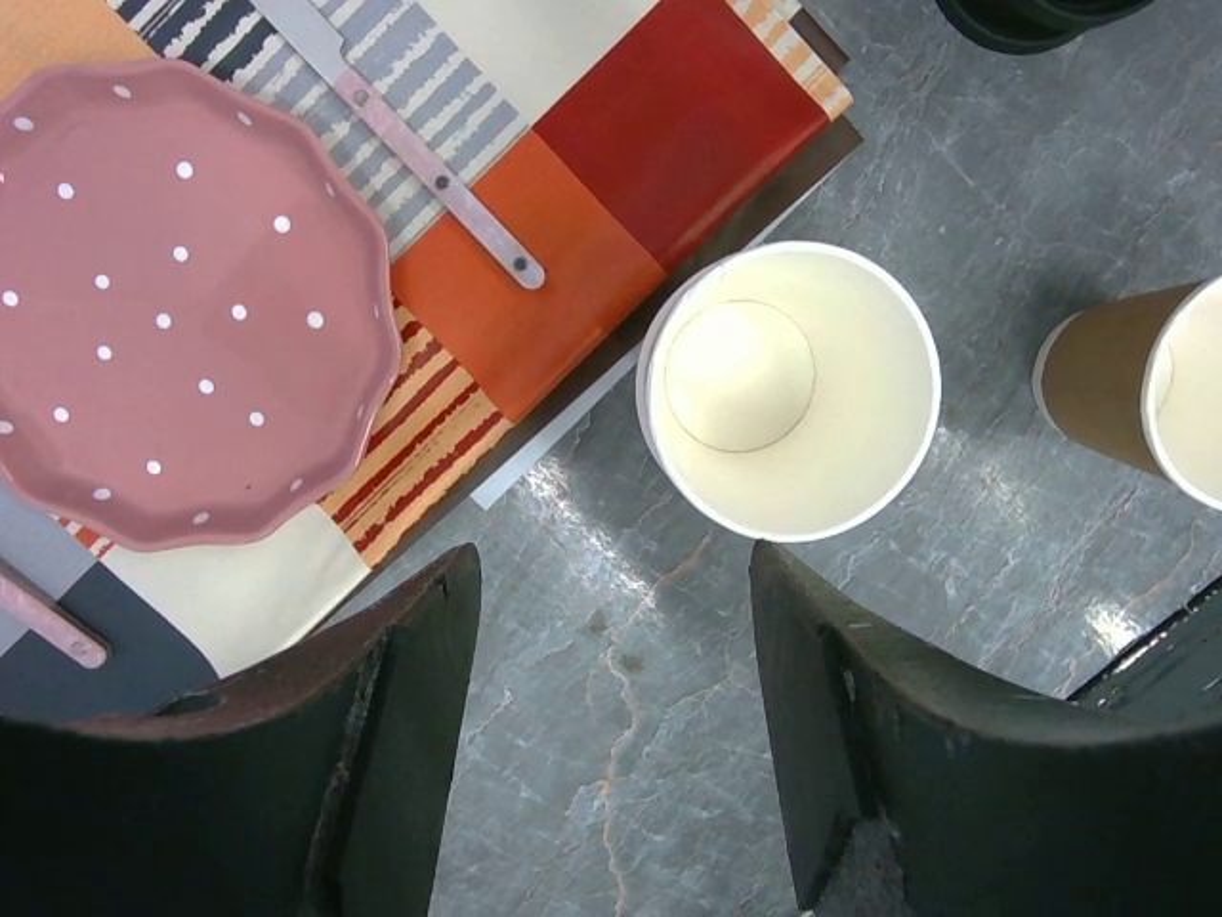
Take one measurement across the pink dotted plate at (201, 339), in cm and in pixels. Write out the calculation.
True size ≈ 18.9 cm
Edges: (200, 73), (200, 543)
Apparent size = 543 - 73 = 470 px
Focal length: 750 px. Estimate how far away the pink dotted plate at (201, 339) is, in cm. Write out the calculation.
Distance from the camera = focal length * true size / apparent size = 750 * 18.9 / 470 = 30.2 cm
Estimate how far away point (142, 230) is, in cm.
30.9
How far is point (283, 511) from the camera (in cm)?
31.8
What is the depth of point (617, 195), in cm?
31.7
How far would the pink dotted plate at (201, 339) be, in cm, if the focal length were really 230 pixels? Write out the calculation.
Distance from the camera = focal length * true size / apparent size = 230 * 18.9 / 470 = 9.2 cm
